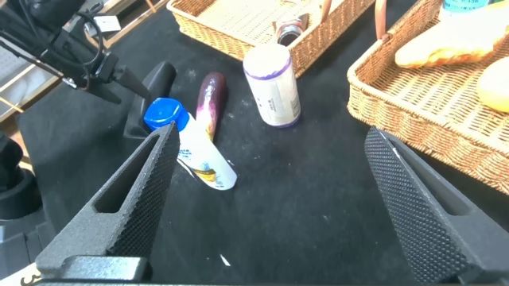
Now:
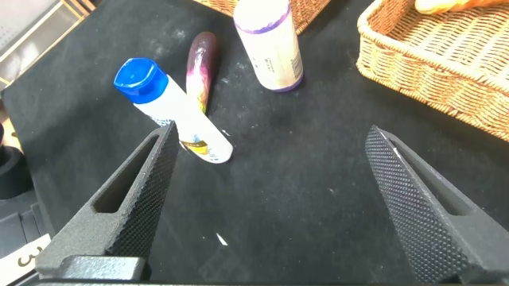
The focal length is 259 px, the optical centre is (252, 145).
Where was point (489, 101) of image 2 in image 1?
[455, 143]
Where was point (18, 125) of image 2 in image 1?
[32, 148]
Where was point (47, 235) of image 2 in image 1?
hidden
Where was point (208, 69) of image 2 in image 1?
[216, 105]
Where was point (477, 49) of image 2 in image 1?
[446, 99]
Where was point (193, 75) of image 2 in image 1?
[203, 110]
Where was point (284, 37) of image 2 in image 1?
[285, 83]
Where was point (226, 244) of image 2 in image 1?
[229, 265]
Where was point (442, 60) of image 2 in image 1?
[416, 109]
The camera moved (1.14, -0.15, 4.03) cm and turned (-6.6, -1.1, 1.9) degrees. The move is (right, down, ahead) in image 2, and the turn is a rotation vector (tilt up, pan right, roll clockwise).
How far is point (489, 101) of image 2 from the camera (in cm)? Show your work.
In image 1: (455, 143)
Lens distortion: small
With the camera's turn undone = (455, 143) rotated by (6.6, 1.1, -1.9) degrees = (464, 106)
Shift in x = 464 - 489 = -25 px
Pixels from centre = 464 - 252 = 212 px
Depth = (focal length * move right - pixels from centre * move ahead) / shift = (259 * 1.14 - 212 * 4.03) / (-25) = (295.26 - 854.36) / (-25) = -559.1 / (-25) = 22.4 cm
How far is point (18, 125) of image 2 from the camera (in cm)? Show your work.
In image 1: (32, 148)
Lens distortion: small
With the camera's turn undone = (32, 148) rotated by (6.6, 1.1, -1.9) degrees = (39, 125)
Shift in x = 39 - 18 = 21 px
Pixels from centre = 39 - 252 = -213 px
Depth = (focal length * move right - pixels from centre * move ahead) / shift = (259 * 1.14 - (-213) * 4.03) / 21 = (295.26 - (-858.39)) / 21 = 1153.65 / 21 = 54.9 cm
